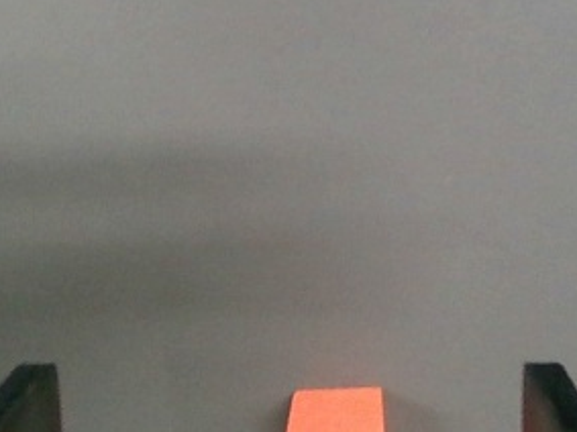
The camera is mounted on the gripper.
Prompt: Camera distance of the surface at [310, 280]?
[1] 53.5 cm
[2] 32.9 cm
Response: 1

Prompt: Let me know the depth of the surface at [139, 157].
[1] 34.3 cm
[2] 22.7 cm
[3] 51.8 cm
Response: 3

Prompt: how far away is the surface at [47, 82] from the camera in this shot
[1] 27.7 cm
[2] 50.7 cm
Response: 2

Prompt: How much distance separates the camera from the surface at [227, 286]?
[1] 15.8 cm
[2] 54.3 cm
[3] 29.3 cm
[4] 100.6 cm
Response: 2

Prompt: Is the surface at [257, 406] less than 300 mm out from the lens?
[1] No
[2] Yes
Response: 1

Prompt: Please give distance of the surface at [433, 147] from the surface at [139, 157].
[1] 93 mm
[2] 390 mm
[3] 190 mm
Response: 3

